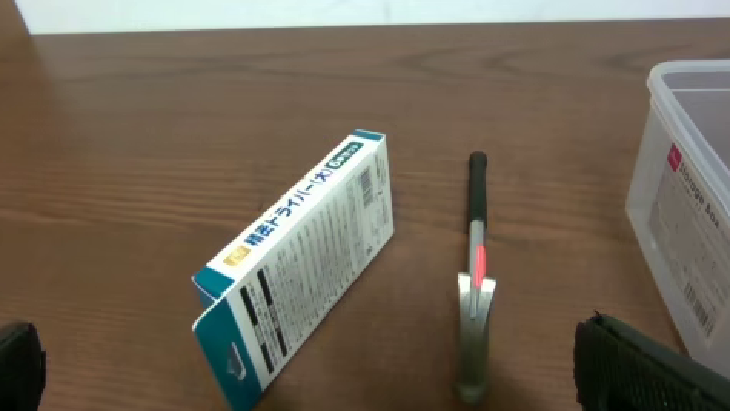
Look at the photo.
what length is the box near (272, 282)
Answer in metres. No need to be exact.
around 0.14 m
